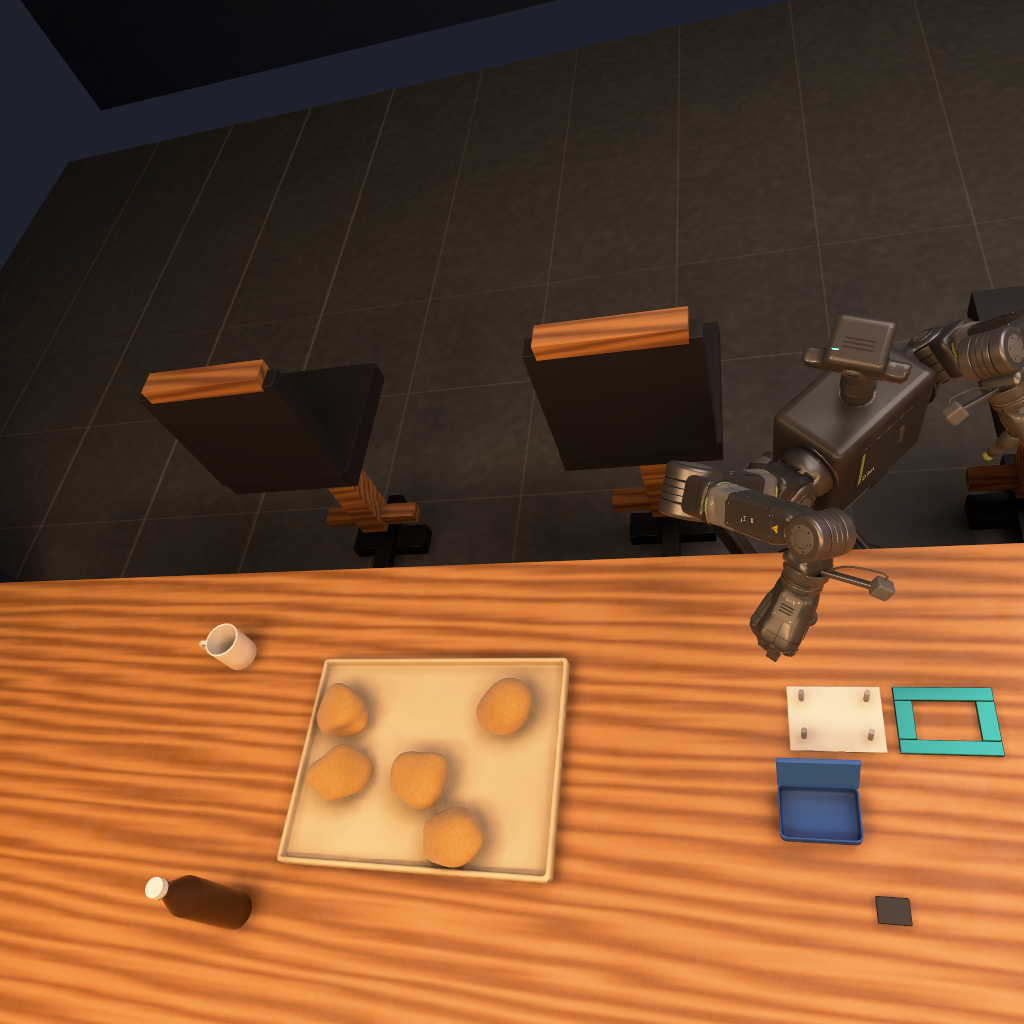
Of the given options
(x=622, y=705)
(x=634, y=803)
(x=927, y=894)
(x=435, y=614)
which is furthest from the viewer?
(x=435, y=614)

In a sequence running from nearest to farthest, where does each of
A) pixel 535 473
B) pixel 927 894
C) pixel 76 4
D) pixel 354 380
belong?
pixel 927 894, pixel 354 380, pixel 535 473, pixel 76 4

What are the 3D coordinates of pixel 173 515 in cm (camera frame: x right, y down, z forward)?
(-153.6, 1.6, 377.6)

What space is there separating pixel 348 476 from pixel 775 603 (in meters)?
1.61

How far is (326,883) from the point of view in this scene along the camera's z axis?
1593 millimetres

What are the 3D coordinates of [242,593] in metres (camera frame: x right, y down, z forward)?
(-0.660, 0.200, 2.039)

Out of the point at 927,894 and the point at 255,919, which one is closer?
the point at 927,894

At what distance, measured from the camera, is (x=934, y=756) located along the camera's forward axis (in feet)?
4.66

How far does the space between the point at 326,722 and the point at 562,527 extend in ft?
5.26

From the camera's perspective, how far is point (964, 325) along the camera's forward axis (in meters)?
1.61

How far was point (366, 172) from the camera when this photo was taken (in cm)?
487.9

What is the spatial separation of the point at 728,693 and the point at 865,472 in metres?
0.54

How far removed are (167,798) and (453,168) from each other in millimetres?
3845

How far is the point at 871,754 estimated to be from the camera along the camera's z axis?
144.8 centimetres

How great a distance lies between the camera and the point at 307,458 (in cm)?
243.9

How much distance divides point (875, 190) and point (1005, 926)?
3.25 meters

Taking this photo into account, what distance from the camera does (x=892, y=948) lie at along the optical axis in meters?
1.29

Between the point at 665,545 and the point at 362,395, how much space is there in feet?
3.75

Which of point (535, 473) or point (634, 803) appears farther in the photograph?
point (535, 473)

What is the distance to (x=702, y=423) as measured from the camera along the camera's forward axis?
82.74 inches

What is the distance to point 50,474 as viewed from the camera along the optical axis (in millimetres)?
4181

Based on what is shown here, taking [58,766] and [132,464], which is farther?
[132,464]

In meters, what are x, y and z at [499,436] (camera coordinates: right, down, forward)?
(-0.052, -0.316, 3.487)
